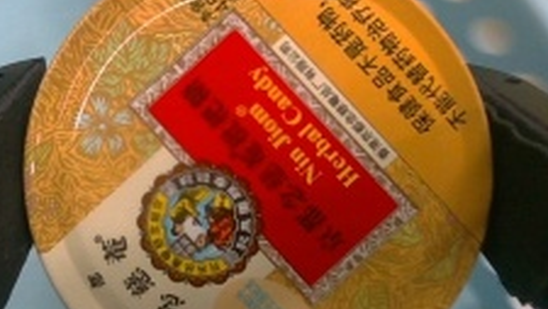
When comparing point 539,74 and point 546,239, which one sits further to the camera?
point 539,74

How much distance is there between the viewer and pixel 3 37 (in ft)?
0.55

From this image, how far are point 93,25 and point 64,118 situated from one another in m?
0.01

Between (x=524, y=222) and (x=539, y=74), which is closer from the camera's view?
(x=524, y=222)

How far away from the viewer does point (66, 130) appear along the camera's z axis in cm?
6.9

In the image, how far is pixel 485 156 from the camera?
0.252 ft

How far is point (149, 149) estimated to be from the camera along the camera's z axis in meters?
0.07

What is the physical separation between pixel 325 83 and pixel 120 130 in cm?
2.9

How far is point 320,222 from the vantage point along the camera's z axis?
0.239ft

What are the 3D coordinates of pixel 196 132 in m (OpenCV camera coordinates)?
(-0.011, -0.003, 0.071)

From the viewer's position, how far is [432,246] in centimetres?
7.5

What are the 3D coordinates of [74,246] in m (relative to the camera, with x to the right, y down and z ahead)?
(-0.027, 0.012, 0.068)

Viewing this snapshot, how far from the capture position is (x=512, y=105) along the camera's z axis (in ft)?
0.27

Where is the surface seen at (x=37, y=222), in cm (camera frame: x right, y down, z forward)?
(-3.2, 0.9, 6.8)

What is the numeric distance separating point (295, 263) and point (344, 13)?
0.04 metres

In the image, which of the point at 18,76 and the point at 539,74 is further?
the point at 539,74

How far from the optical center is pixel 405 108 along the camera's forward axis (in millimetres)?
75

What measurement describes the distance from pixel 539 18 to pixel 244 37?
7.6 centimetres

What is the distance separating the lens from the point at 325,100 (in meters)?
0.07

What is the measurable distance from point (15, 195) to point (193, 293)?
0.098ft

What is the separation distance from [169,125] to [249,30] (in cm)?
1.7
